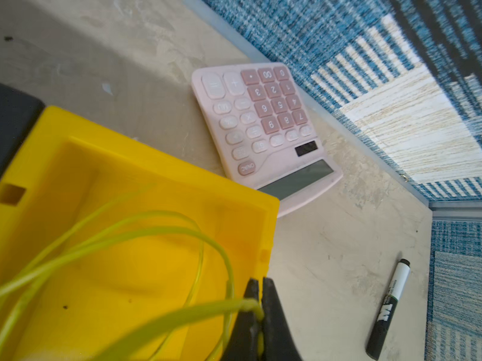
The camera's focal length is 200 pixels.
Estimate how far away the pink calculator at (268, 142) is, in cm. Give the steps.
Actual span ≈ 14.5 cm
Edges: (228, 65), (301, 206)
Span in pixels = sqrt((301 - 228)^2 + (206 - 65)^2) = 159 px
Distance = focal length * actual span / span in pixels = 200 * 14.5 / 159 = 18.2 cm
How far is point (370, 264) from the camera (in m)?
0.30
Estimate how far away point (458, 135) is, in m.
0.29
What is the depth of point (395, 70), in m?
0.24
